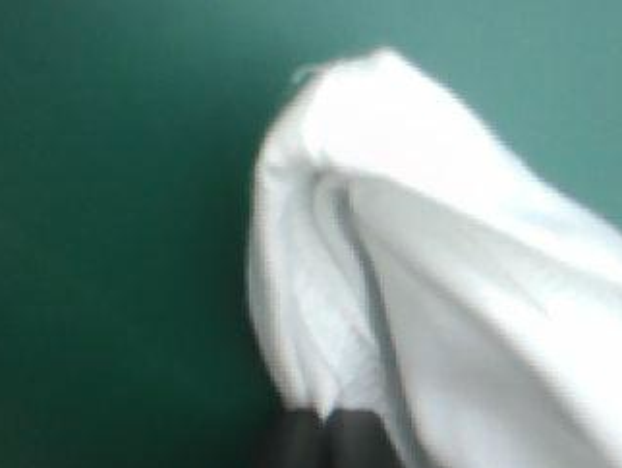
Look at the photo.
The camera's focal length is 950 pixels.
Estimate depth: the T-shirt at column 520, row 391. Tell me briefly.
11.5 cm.
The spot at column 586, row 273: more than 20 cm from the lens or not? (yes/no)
No
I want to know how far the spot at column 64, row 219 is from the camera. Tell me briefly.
Estimated at 11.6 cm.
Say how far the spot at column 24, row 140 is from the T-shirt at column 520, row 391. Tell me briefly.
My estimate is 6.7 cm.
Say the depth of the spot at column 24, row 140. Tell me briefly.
Close to 11.5 cm.
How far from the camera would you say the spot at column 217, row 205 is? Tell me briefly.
The spot at column 217, row 205 sits about 11.7 cm away.
